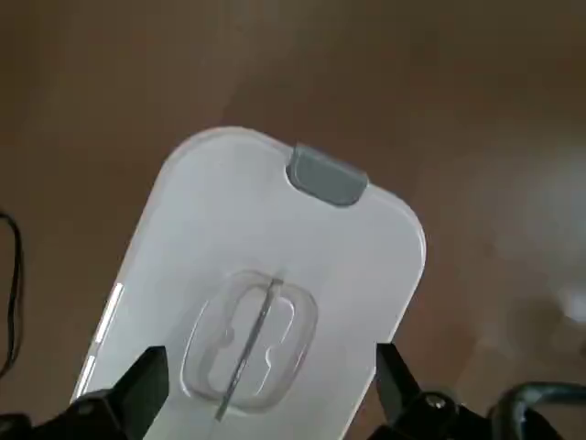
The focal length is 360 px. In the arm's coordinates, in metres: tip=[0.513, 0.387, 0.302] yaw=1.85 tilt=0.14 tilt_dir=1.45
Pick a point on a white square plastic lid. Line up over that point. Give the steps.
White square plastic lid: at (224, 215)
Where the gripper would land: (262, 260)
Gap right in the image: about -0.029 m
Gap up in the image: about 0.038 m
Image right, in the arm's axes = (cos(yaw), sin(yaw)) = (cos(1.85), sin(1.85)) = (-0.276, 0.961)
Image up, in the arm's axes = (-sin(yaw), cos(yaw)) = (-0.961, -0.276)
Move = gap right * image right + gap up * image up = -0.029 * (-0.276, 0.961) + 0.038 * (-0.961, -0.276) = (-0.029, -0.038) m
Goal = tip + move = (0.513, 0.387) + (-0.029, -0.038) = (0.484, 0.349) m
Length of the move = sqrt((-0.029)^2 + (-0.038)^2) = 0.048 m
Lined up to begin with (within 0.02 m)? 0.048 >= 0.02, so no
